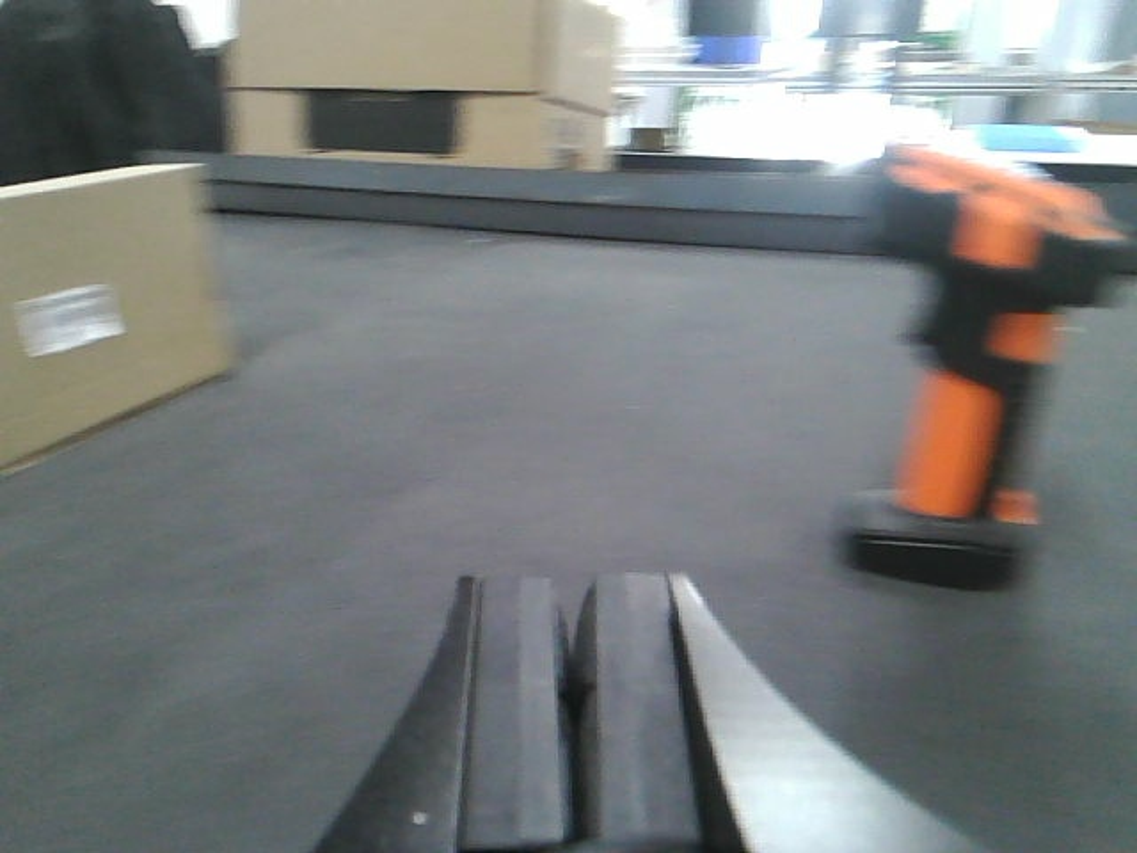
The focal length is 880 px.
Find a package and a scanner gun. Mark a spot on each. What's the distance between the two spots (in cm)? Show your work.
Package: pixel (100, 313), depth ≈ 53.9 cm
Scanner gun: pixel (967, 356), depth ≈ 36.4 cm
Difference in the image plane ≈ 45.1 cm
Depth difference = 53.9 − 36.4 = 17.5 cm
Distance = √(difference in the image plane² + depth difference²) = √(45.1² + 17.5²) = 48.4 cm
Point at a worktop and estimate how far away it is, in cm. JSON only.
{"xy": [535, 407], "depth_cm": 59.8}
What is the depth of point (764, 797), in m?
0.073
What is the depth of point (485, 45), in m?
1.145
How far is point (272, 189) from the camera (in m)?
1.160
